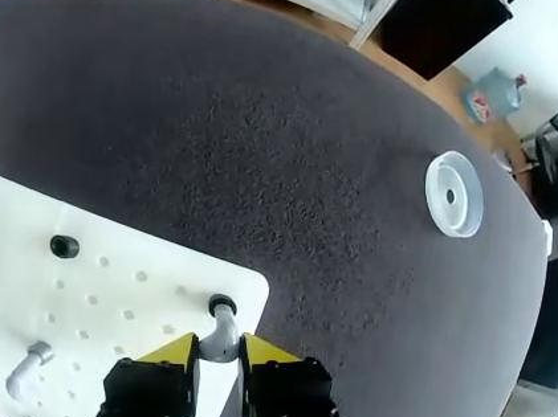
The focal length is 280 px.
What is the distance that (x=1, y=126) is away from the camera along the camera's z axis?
106 millimetres

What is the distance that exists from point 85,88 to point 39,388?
0.18 meters

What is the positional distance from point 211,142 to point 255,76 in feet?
0.17

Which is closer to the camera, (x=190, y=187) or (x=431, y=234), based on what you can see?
(x=190, y=187)

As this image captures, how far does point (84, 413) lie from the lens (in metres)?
0.09

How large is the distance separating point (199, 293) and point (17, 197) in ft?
0.37

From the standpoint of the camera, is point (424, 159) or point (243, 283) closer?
point (243, 283)

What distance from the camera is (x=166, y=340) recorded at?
0.372 ft

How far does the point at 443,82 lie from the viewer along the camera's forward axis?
1.32 meters

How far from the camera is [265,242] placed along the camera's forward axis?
0.14 meters

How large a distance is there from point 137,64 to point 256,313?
0.515 feet

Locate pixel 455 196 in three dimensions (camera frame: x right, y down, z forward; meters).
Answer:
(0.136, -0.012, 0.184)

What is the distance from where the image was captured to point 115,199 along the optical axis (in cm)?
12.3

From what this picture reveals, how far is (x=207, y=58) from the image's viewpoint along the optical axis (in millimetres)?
149

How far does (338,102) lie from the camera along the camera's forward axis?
0.550 ft

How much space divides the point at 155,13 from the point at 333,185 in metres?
0.17

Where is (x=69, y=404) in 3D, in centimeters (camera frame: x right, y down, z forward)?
(-10.7, 10.5, 9.0)

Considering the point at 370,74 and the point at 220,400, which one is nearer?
the point at 220,400

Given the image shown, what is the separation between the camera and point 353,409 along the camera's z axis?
14.0 cm

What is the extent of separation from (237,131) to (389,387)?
0.18m

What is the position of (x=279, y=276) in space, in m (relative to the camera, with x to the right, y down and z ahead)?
(0.000, 0.034, 0.139)
